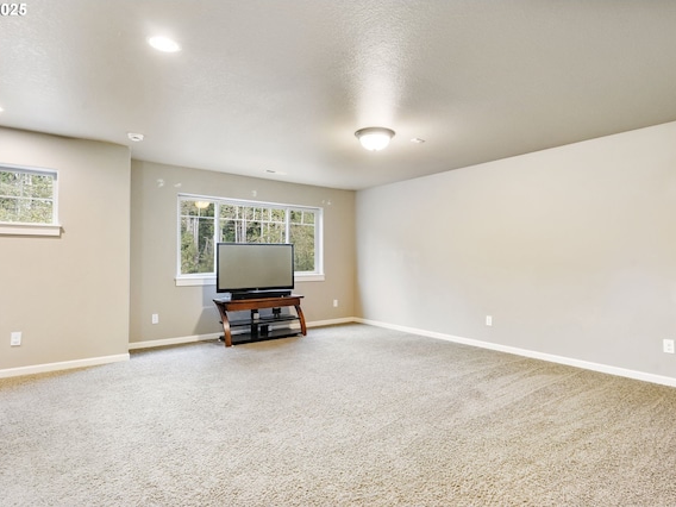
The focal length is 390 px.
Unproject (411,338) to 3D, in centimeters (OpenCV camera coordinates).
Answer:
(99, 115, 529)

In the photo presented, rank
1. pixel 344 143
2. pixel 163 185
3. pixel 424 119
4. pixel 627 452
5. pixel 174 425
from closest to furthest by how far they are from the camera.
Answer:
pixel 627 452, pixel 174 425, pixel 424 119, pixel 344 143, pixel 163 185

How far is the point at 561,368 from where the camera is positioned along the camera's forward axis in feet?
12.6

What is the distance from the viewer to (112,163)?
13.8ft

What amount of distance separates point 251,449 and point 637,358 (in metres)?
3.46

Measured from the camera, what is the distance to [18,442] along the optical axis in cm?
240

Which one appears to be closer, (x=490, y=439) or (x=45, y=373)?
(x=490, y=439)

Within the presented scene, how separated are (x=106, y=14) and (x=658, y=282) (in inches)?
175

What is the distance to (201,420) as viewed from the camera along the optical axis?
105 inches

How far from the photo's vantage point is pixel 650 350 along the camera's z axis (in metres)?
3.42

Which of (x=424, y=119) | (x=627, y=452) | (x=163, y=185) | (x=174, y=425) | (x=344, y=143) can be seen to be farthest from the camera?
(x=163, y=185)

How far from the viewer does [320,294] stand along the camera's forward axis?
641cm

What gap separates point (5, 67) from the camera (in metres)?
2.52

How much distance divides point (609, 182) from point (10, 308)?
18.7 feet

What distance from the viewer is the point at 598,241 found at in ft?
12.4

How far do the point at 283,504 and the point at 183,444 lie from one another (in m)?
0.89

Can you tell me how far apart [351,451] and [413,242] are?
3.89 m

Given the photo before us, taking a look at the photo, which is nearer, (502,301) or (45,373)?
(45,373)

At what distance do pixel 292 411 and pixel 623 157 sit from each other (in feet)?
12.1

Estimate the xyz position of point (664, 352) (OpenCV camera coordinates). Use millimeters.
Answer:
(2857, 869, 3334)

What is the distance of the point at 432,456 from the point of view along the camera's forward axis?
2.14m

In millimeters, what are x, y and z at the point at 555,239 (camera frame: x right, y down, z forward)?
(2322, -146, 4120)

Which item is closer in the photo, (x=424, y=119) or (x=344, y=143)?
(x=424, y=119)
